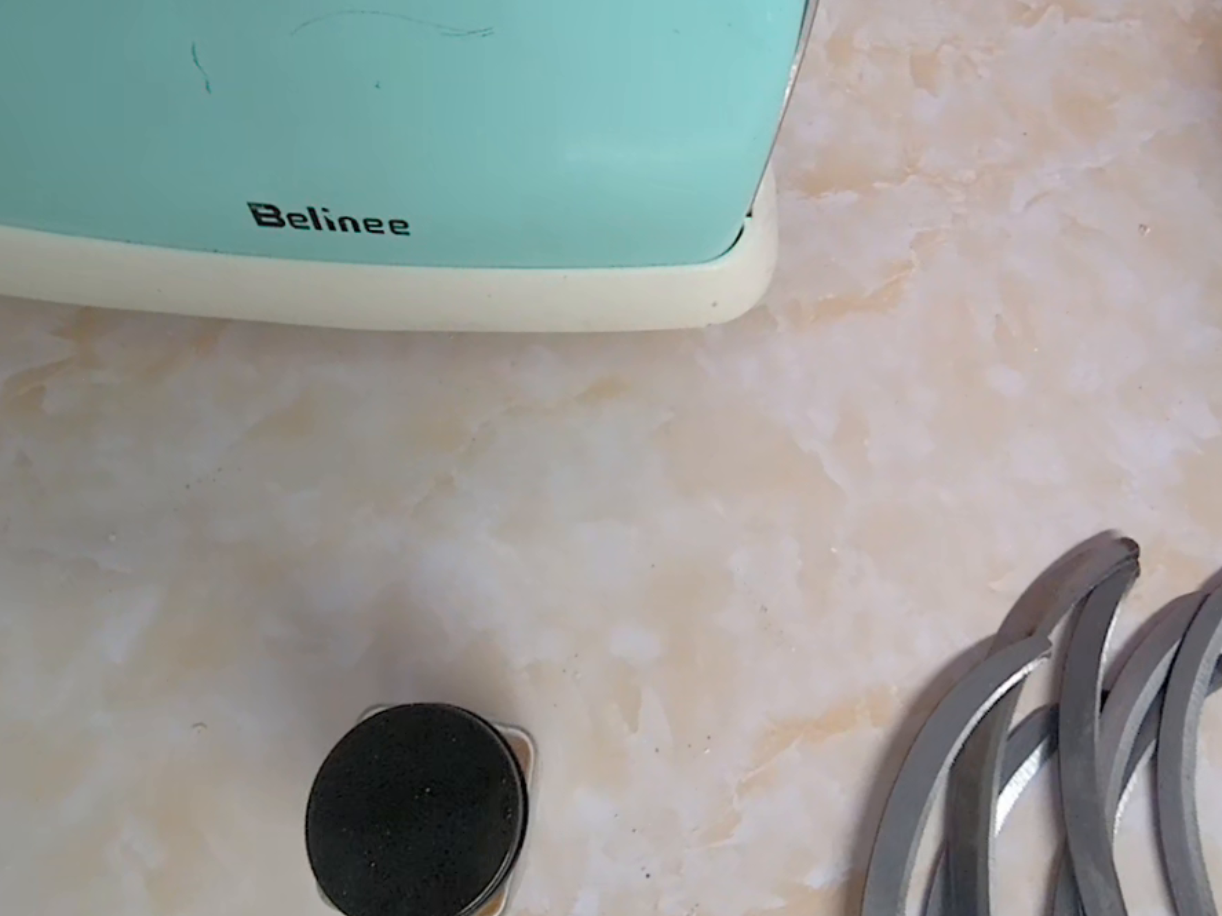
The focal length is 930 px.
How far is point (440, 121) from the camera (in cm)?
22.8
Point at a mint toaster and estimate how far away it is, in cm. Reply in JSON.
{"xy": [334, 30], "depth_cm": 20.0}
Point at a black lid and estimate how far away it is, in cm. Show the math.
Location: (416, 812)
Edge pixels: (306, 818), (526, 818)
Size in pixels = 526 - 306 = 220 px
Actual size ≈ 4.2 cm
Depth = focal length * actual size / size in pixels = 930 * 4.2 / 220 = 17.8 cm
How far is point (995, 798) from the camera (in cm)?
30.8
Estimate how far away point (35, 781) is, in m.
0.263
